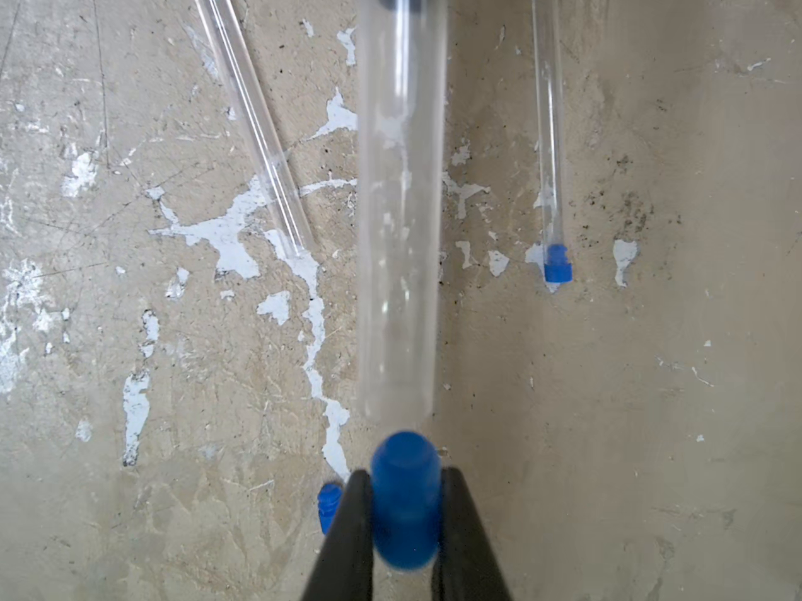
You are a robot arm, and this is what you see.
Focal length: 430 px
farther from camera (the stopper vs the capped tube) - the capped tube
dist the stopper seen at [404, 506] to the capped tube seen at [550, 126] - 23 cm
